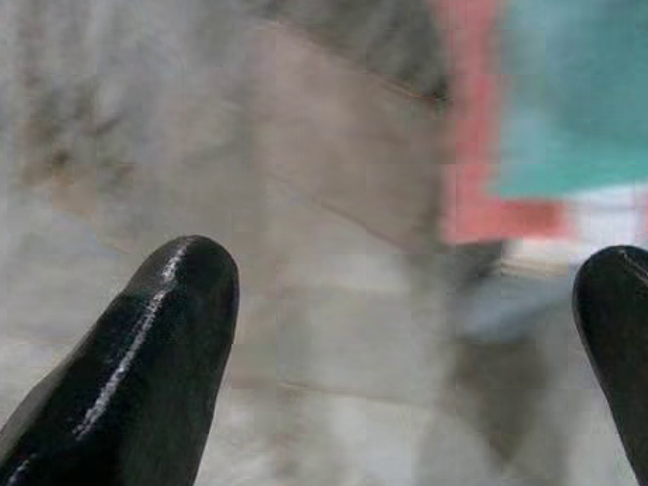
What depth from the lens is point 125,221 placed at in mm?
805

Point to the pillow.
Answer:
[647,51]

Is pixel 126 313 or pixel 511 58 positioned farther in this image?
pixel 511 58

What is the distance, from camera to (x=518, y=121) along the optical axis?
1.105 feet

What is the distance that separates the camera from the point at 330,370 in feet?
2.380

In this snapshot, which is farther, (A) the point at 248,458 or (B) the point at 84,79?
(B) the point at 84,79

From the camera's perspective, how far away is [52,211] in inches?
31.84

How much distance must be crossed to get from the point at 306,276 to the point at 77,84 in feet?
1.434

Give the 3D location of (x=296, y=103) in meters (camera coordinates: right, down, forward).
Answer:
(-0.040, -0.208, 0.847)

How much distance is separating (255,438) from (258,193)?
1.080ft

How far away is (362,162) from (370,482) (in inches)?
16.89

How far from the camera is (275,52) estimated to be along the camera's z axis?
2.834ft

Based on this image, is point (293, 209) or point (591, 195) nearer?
point (591, 195)

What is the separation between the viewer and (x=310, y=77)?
855 millimetres

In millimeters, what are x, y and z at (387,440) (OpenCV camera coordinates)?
(79, 241, 697)

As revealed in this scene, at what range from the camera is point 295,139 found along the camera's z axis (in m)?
0.835

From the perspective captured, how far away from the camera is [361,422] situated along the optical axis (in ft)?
2.310

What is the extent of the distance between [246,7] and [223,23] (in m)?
0.043
